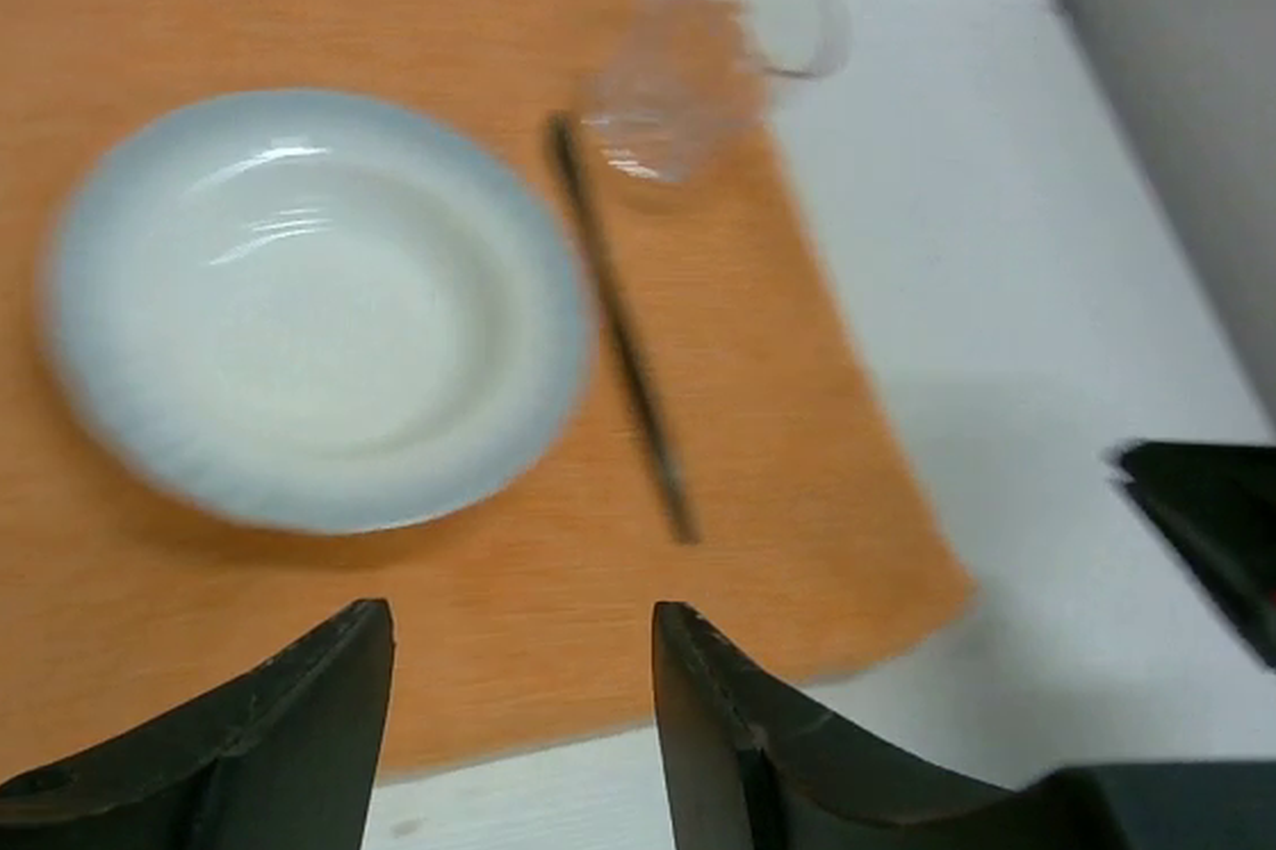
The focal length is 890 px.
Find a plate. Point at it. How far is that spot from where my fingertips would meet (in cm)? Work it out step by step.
Where the fingertips would meet: pixel (533, 620), depth ≈ 14.9 cm
Plate: pixel (313, 306), depth ≈ 32.9 cm
Forward = object depth - fingertip depth = 32.9 - 14.9 = 18.0 cm
Right of the fingertips ≈ -8.9 cm
Down from the fingertips ≈ -9.6 cm
Distance = √(forward² + right² + down²) = √(18.0² + (-8.9)² + (-9.6)²) = 22.3 cm
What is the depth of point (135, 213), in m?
0.295
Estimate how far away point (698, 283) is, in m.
0.410
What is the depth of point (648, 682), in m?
0.326
